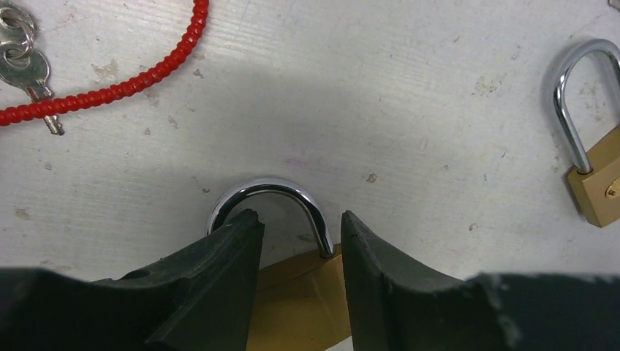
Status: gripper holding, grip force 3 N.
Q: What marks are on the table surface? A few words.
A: Small brownish scuffs and specks
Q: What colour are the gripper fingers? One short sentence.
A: The gripper fingers are black.
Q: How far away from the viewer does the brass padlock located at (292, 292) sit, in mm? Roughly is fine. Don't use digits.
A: one hundred fifty-two millimetres
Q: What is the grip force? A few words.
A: 3 N
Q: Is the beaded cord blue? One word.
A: Red
